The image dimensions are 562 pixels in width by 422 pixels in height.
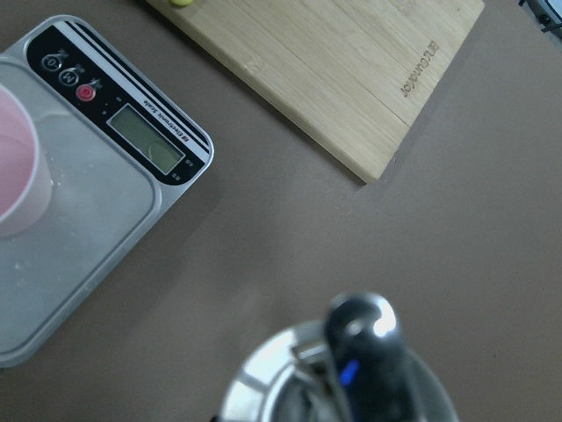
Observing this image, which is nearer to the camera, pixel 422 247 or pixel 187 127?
pixel 187 127

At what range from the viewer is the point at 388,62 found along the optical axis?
1.215 ft

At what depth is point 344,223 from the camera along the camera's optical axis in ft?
1.17

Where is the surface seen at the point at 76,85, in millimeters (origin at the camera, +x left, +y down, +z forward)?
(141, -85, 278)

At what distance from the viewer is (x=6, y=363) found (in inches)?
9.41

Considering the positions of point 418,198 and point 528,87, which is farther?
point 528,87

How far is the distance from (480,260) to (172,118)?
317 mm

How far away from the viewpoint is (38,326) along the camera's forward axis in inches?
9.50

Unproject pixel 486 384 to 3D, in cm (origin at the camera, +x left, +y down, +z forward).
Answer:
(-19.5, 16.7, 38.6)

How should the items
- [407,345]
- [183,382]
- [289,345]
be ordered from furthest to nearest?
[407,345] → [183,382] → [289,345]

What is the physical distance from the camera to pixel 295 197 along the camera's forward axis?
0.34 meters

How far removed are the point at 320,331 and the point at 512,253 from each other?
0.999ft

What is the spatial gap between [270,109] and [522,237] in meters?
0.29

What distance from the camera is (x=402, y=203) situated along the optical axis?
378mm

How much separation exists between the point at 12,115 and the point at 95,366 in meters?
0.17

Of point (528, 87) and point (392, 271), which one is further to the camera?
point (528, 87)

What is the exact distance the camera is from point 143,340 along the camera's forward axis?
293mm

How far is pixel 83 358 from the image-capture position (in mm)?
279

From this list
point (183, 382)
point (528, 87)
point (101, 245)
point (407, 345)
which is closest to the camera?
point (101, 245)

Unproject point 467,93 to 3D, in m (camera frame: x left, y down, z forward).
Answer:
(-0.191, -0.120, 0.419)

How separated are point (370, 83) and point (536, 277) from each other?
0.881 ft

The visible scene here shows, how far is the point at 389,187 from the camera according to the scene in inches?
14.77

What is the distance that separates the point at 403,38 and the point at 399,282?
226mm
